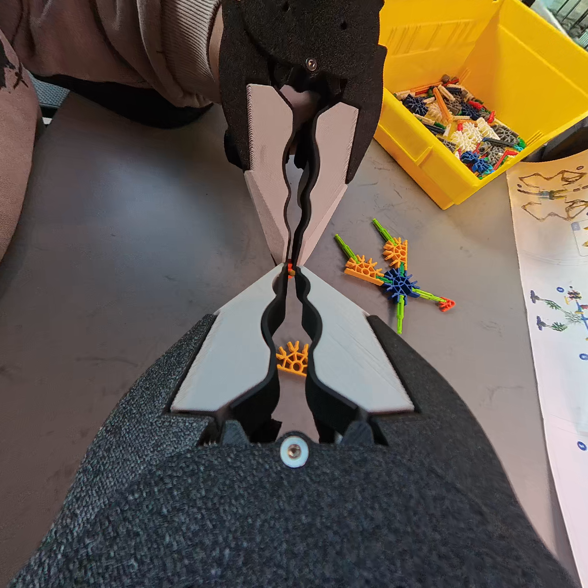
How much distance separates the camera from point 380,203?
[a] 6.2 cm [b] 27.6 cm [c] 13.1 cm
[b]
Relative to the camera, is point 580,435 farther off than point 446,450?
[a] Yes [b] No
[a]
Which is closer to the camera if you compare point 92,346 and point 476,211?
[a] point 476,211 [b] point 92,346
[b]
